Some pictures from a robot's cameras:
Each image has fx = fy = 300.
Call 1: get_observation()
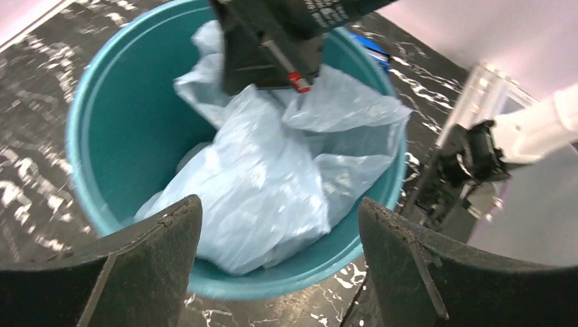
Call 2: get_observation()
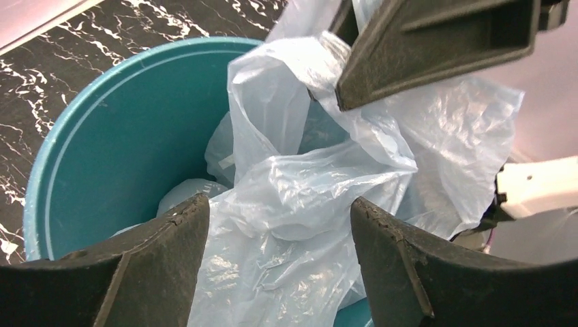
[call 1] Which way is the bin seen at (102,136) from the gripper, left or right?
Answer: Left
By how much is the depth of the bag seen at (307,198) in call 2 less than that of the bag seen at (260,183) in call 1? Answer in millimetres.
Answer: 49 mm
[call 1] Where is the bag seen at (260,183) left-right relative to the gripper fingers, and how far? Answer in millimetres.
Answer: 14 mm to the left
